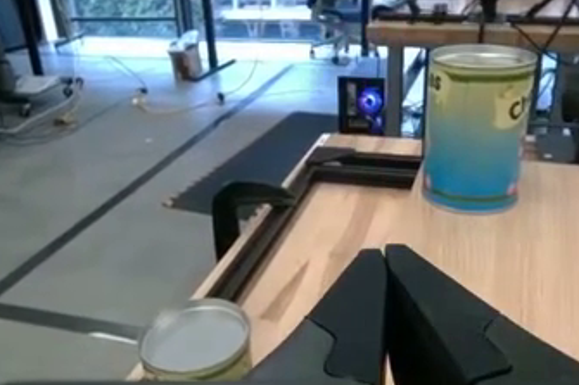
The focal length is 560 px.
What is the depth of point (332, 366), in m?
0.061
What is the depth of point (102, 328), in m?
1.771
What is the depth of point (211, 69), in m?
4.708
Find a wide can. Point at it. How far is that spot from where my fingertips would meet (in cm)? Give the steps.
Where the fingertips would meet: at (380, 270), depth ≈ 11.0 cm
Wide can: at (479, 125), depth ≈ 34.4 cm
Forward = object depth − fingertip depth = 34.4 − 11.0 = 23.4 cm
Right of the fingertips ≈ 8.3 cm
Down from the fingertips ≈ -4.8 cm
Total distance = √(forward² + right² + down²) = √(23.4² + 8.3² + (-4.8)²) = 25.3 cm
